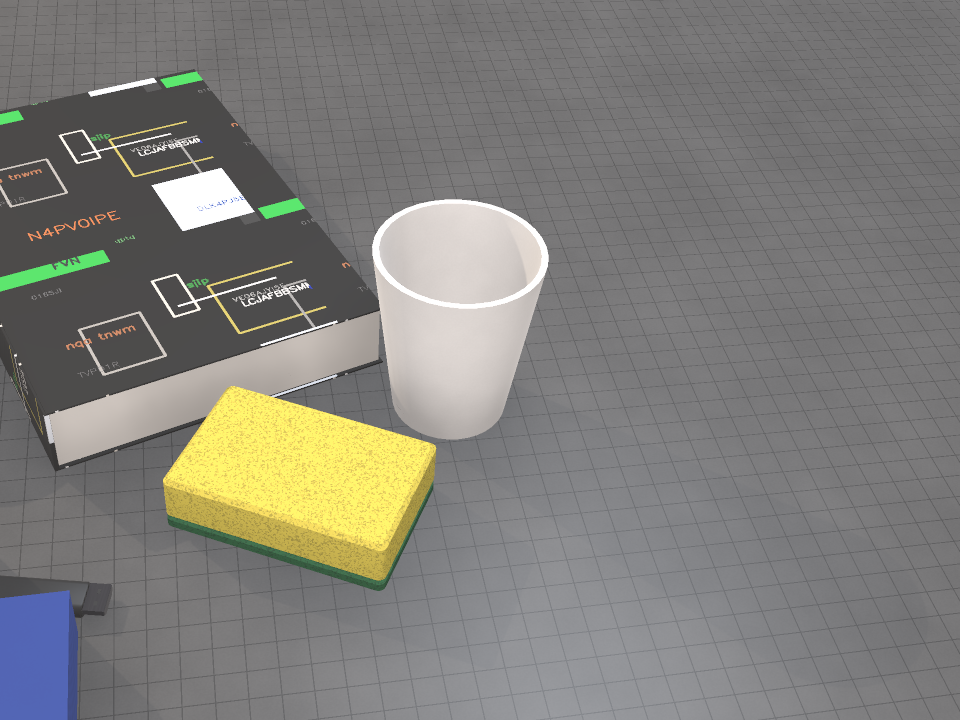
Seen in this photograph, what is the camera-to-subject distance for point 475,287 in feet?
2.134

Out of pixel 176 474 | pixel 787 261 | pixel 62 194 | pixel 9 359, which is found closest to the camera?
pixel 176 474

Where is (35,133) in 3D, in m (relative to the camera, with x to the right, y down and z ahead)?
(-0.242, -0.123, 0.739)

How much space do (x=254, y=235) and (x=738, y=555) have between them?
11.28 inches

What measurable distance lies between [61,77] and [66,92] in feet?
0.060

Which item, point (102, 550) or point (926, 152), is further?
point (926, 152)

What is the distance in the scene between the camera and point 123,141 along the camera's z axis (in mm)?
739

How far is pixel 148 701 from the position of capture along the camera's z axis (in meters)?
0.524

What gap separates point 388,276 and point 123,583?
17.0 centimetres

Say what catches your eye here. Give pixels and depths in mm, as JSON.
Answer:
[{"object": "cup", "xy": [454, 341], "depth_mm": 587}]

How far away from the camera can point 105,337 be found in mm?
622

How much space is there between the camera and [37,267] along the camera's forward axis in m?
0.655

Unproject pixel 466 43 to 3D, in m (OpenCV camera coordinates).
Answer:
(-0.009, -0.214, 0.918)

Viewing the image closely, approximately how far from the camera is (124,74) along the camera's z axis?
0.857 meters

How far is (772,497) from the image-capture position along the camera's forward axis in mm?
628

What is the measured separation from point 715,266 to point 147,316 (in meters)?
0.313

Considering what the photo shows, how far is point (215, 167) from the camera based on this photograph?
728 mm

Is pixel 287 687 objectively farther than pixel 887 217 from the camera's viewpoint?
No
